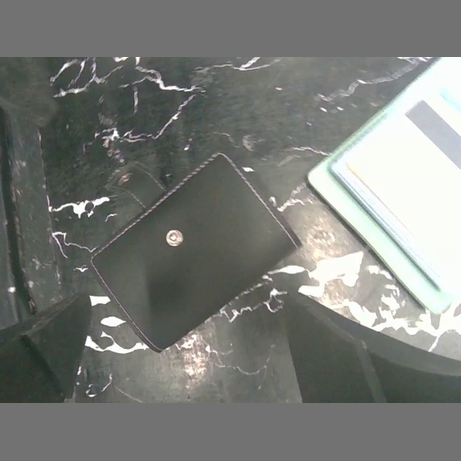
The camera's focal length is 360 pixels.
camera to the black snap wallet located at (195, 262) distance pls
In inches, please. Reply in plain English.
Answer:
7.8 inches from the camera.
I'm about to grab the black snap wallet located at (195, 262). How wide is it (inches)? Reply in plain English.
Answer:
2.7 inches, roughly.
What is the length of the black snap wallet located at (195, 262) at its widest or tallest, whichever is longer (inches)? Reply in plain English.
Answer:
Around 3.9 inches, longest side.
